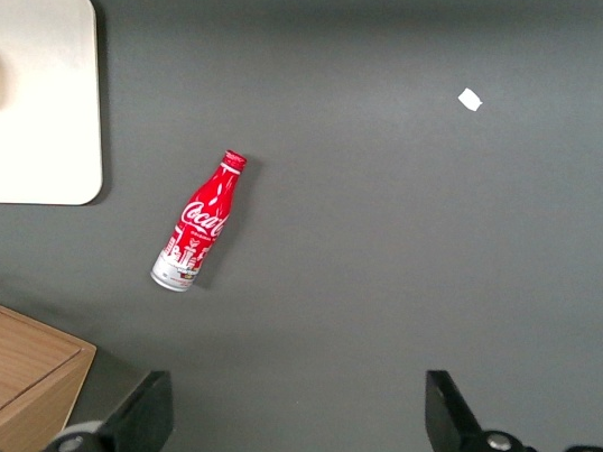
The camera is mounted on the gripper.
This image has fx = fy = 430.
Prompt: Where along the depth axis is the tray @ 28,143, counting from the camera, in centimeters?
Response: 55.5 cm

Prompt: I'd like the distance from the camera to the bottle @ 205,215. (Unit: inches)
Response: 20.6 in

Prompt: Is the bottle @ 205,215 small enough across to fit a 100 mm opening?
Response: Yep

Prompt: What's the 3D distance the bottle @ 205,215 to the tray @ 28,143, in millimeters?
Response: 260 mm

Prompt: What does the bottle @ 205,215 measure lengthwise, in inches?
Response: 7.4 in

